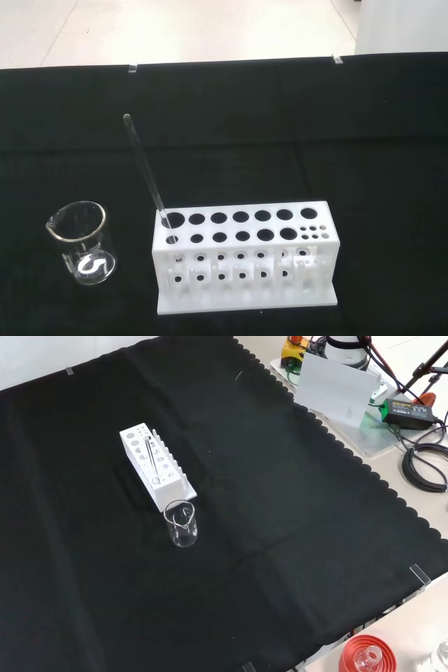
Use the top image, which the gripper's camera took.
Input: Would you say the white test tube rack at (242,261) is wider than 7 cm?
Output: yes
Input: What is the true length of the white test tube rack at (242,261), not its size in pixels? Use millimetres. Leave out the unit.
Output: 228
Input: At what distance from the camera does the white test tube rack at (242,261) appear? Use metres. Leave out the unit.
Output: 0.543
